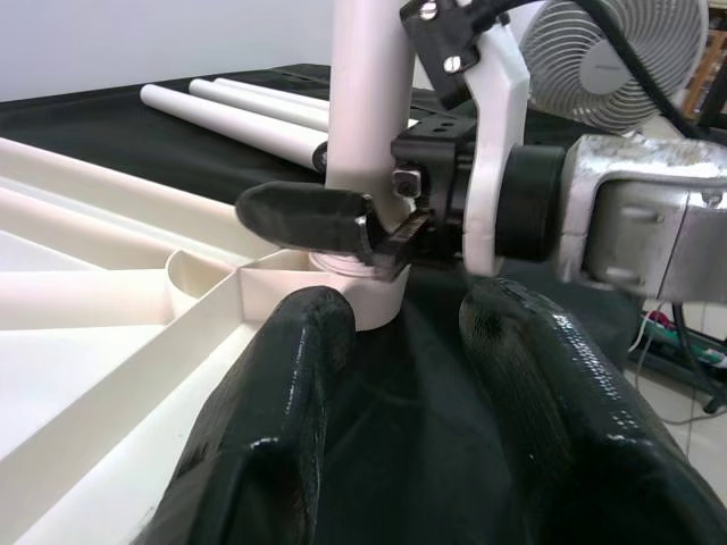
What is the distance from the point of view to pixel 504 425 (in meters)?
0.079

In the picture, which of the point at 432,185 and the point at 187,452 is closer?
the point at 187,452

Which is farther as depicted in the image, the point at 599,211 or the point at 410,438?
the point at 410,438

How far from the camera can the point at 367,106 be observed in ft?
0.617

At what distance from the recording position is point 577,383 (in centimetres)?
6.1

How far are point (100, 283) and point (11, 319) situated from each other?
0.158 feet

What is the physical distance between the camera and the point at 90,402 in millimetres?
164

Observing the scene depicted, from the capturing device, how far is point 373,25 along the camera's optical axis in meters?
0.173

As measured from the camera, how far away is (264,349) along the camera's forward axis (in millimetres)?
71

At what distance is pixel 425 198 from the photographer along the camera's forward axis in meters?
0.190

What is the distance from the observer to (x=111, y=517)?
0.507 feet

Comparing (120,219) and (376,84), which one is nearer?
(376,84)

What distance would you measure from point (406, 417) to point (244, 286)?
0.102 m

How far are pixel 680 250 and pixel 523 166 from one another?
0.187 feet

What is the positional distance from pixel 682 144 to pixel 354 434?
16.9cm

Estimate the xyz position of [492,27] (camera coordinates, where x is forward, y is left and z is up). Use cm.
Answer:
(15.1, -4.0, 7.8)

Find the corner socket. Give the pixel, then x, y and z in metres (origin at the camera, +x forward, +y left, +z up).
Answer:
[369,298], at (0.236, -0.001, -0.015)

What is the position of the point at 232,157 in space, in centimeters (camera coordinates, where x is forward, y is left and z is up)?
(42.6, 12.6, 10.3)
